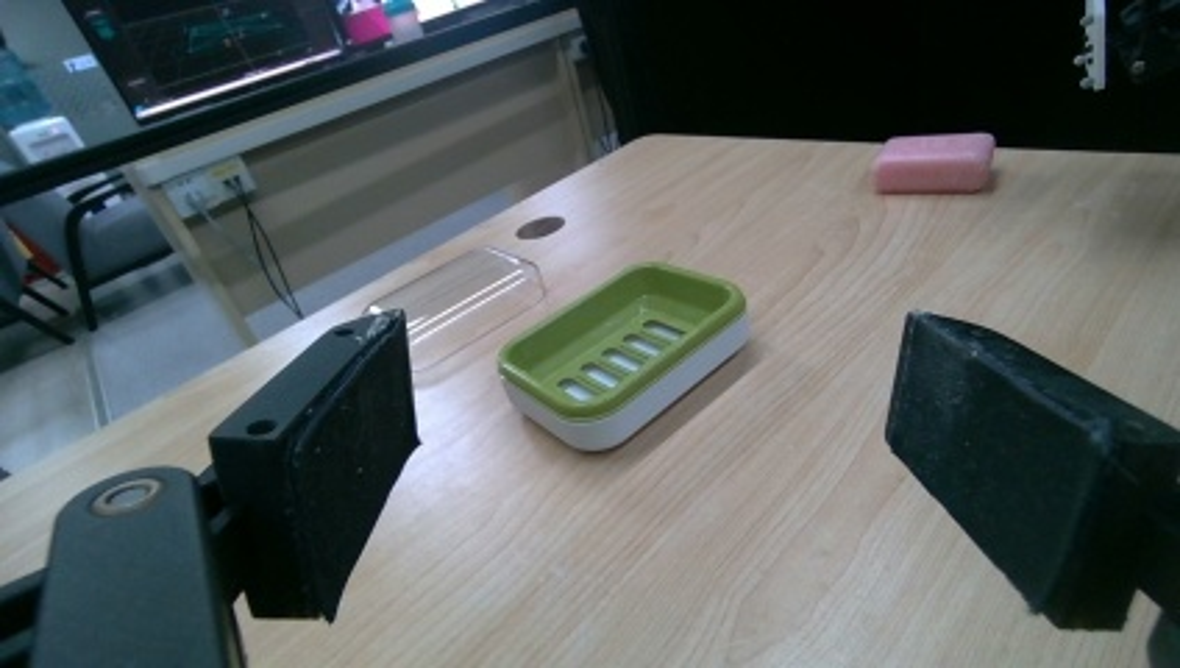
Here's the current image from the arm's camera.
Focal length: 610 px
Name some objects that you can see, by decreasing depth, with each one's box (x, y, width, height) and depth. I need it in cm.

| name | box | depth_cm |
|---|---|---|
| black chair | [0, 231, 72, 114] | 251.1 |
| black chair | [0, 175, 173, 156] | 247.5 |
| computer monitor | [64, 0, 278, 122] | 150.8 |
| clear plastic lid | [367, 248, 178, 122] | 47.9 |
| pink sponge | [874, 134, 122, 58] | 43.0 |
| green soap dish | [498, 262, 251, 189] | 35.8 |

